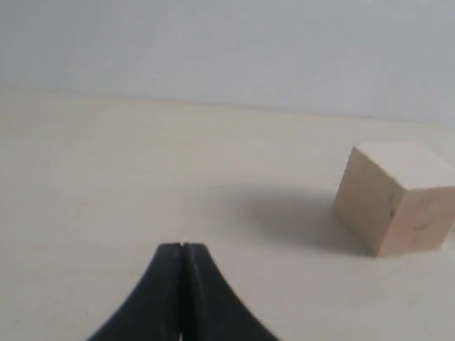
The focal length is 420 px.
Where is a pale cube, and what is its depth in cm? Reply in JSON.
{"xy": [397, 198], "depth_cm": 38.1}
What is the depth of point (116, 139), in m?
0.566
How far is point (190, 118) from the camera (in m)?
0.639
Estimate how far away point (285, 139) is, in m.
0.610
